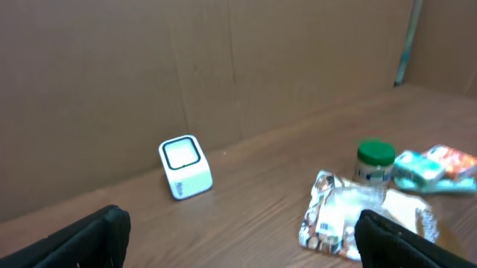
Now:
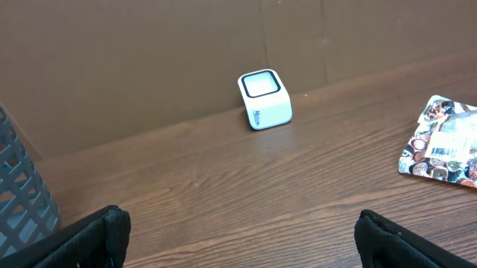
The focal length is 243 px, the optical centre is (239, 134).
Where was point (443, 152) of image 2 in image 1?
[327, 227]
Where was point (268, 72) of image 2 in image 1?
[188, 139]
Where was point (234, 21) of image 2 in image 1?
[152, 90]
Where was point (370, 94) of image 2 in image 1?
[278, 154]
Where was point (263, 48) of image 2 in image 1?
[182, 113]
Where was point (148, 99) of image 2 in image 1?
[55, 168]
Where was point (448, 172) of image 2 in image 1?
[330, 245]
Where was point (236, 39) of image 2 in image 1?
[155, 105]
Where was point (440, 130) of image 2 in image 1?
[325, 204]
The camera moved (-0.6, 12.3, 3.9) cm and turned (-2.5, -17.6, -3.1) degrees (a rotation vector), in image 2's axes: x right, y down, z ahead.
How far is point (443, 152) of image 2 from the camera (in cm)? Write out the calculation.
Same point in image 1: (327, 227)
Lens distortion: small
Corrected for the turn = (327, 227) rotated by (2.5, 17.6, 3.1) degrees = (416, 238)
Disparity in y = 238 - 152 = 86 px
Pixels from centre = 238 - 134 = 104 px
Depth = (focal length * move down - pixels from centre * move ahead) / disparity = (243 * 12.3 - 104 * 3.9) / 86 = (2988.9 - 405.6) / 86 = 2583.3 / 86 = 30.0 cm
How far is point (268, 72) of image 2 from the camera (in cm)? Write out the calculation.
Same point in image 1: (188, 139)
Lens distortion: small
Corrected for the turn = (188, 139) rotated by (2.5, 17.6, 3.1) degrees = (264, 128)
Disparity in y = 128 - 72 = 56 px
Pixels from centre = 128 - 134 = -6 px
Depth = (focal length * move down - pixels from centre * move ahead) / disparity = (243 * 12.3 - (-6) * 3.9) / 56 = (2988.9 - (-23.4)) / 56 = 3012.3 / 56 = 53.8 cm
